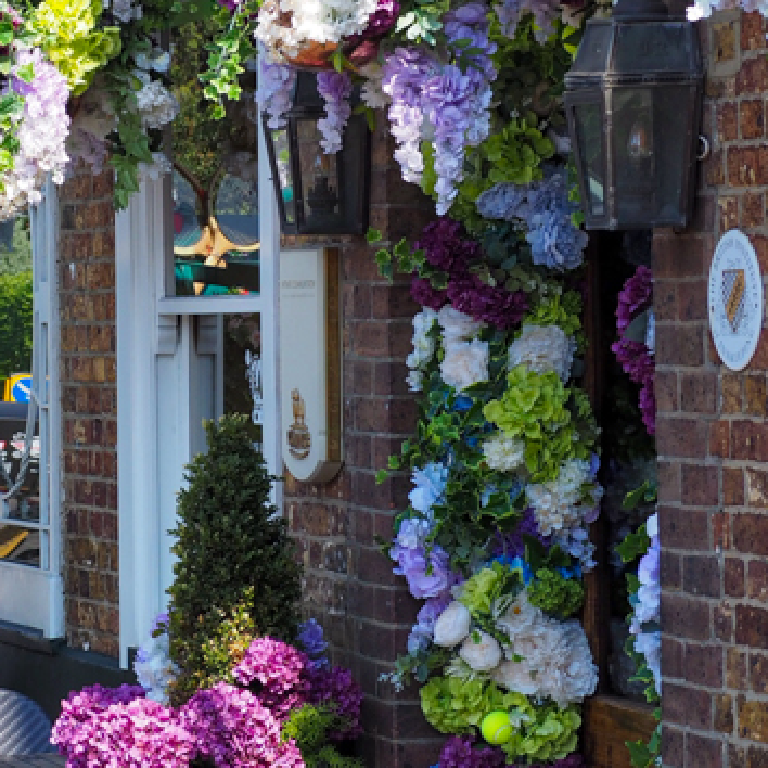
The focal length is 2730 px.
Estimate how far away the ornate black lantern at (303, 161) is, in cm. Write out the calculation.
Edges: (310, 70), (305, 236)
True span: about 37.5 cm
Span in the image = sqrt((310 - 305)^2 + (236 - 70)^2) = 166 px
Depth = focal length * true span / span in the image = 2730 * 37.5 / 166 = 616.7 cm
